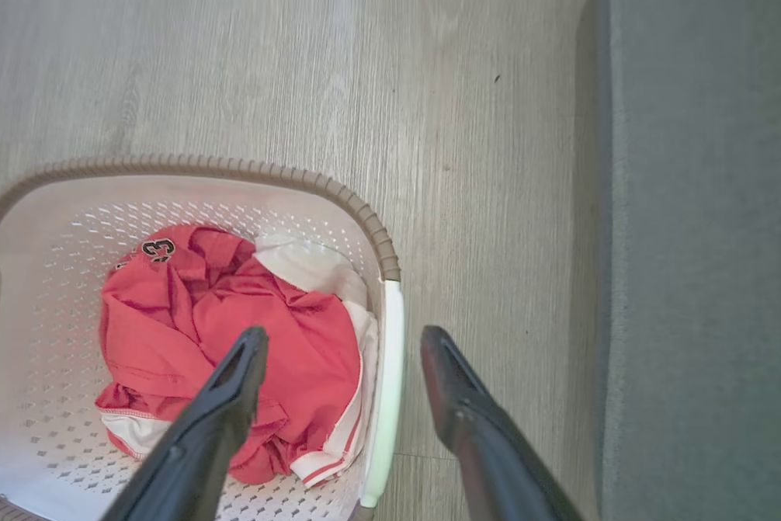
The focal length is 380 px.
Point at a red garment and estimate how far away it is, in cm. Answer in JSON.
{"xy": [190, 292], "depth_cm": 32.1}
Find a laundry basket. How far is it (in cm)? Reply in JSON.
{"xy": [49, 269], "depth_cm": 30.1}
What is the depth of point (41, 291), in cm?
30.2
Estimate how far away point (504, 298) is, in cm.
35.0
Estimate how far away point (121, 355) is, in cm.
30.7
